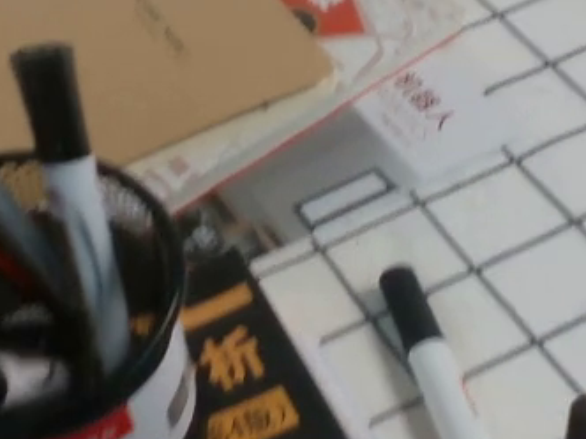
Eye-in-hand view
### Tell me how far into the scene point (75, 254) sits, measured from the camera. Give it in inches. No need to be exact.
approx. 11 inches

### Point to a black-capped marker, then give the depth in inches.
(73, 193), 11 inches

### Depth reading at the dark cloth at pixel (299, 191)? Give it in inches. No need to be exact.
I can't answer that: there isn't a dark cloth in the photo.

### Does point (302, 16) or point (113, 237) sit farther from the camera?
point (302, 16)

